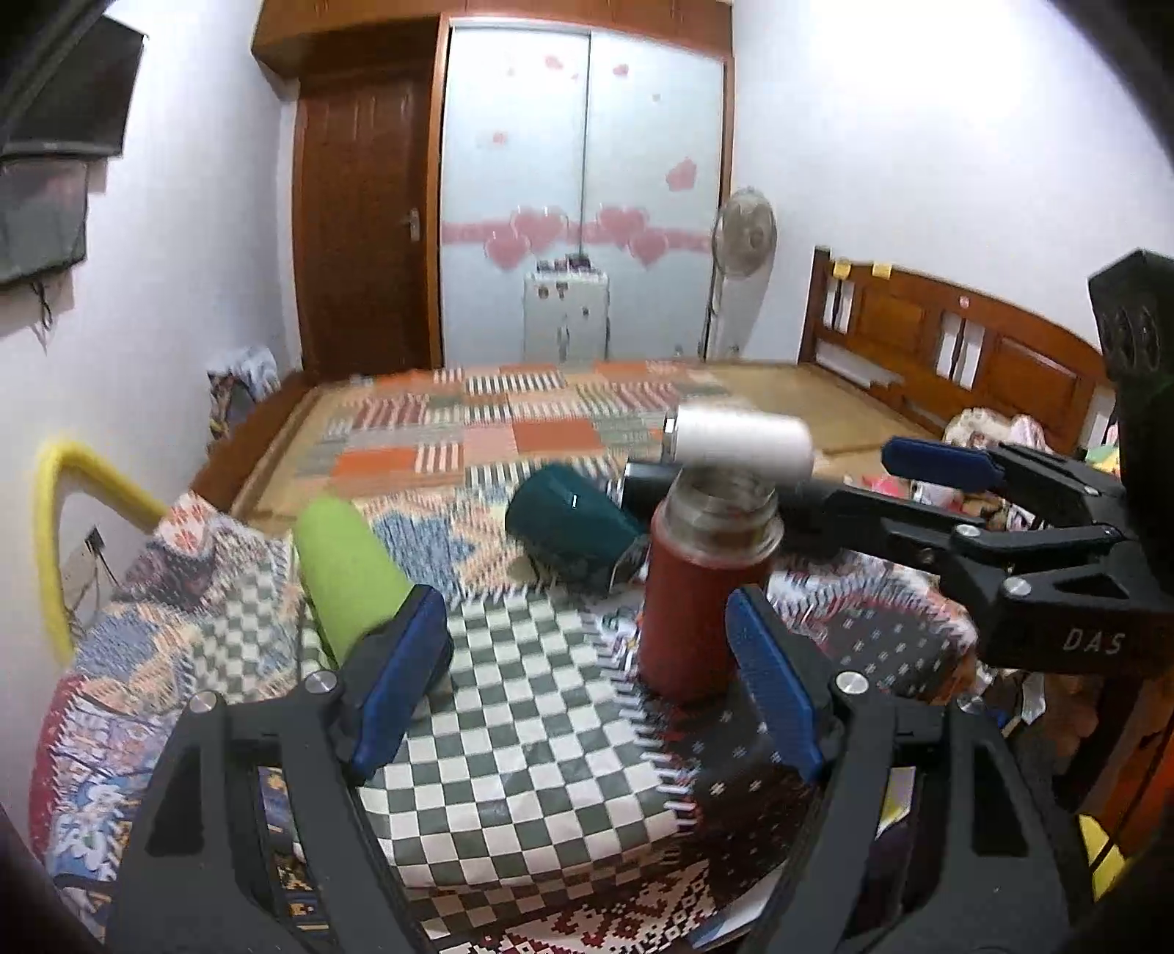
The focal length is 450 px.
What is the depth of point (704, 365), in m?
1.597
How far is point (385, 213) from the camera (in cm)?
217.2
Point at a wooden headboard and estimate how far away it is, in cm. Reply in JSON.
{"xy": [935, 349], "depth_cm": 111.3}
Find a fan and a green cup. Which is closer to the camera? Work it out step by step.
Fan: pixel (743, 230), depth: about 168.9 cm
Green cup: pixel (569, 525), depth: about 29.5 cm
Comparison: 29.5 < 168.9
Answer: green cup
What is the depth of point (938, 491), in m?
0.621
